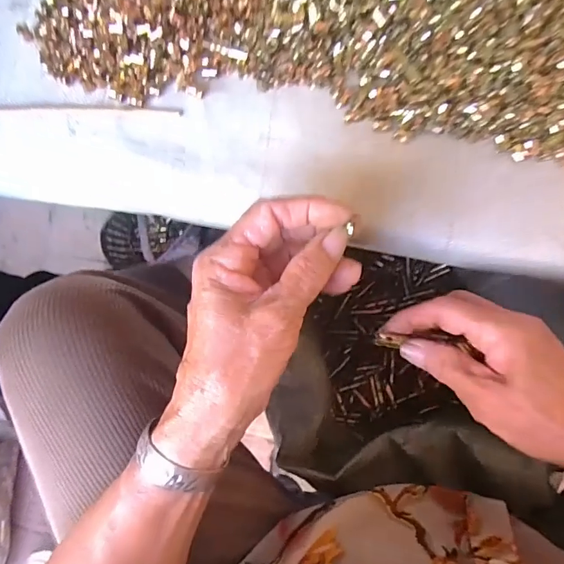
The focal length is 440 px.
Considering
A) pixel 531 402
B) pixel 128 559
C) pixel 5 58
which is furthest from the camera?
pixel 5 58

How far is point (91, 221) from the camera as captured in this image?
767mm

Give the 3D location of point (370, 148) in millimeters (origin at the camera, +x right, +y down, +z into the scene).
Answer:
(61, -93, 318)

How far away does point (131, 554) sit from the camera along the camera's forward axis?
0.221 meters

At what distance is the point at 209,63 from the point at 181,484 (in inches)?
11.30

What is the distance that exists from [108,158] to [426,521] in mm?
348

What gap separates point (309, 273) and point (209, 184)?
0.419ft

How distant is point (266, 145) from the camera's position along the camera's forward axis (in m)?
0.323

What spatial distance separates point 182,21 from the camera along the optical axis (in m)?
0.323

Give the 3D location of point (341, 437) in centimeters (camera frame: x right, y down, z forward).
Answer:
(7.8, 20.9, 58.6)

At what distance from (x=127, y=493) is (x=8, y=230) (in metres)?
0.697

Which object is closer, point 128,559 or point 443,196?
point 128,559

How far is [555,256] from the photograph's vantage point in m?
0.298

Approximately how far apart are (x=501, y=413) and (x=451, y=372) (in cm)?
3.5

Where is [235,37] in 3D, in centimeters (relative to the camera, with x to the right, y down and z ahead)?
(-3.5, -17.7, 32.7)

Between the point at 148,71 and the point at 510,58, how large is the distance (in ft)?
0.824

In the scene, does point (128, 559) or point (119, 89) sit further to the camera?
point (119, 89)

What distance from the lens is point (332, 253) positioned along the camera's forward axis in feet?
0.788

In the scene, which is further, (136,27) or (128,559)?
(136,27)

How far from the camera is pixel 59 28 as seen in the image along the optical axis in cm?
33.3

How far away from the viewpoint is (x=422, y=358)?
11.68 inches

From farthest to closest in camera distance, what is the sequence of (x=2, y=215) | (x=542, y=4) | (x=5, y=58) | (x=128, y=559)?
(x=2, y=215) > (x=5, y=58) > (x=542, y=4) > (x=128, y=559)

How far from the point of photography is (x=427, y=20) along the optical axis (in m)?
0.320
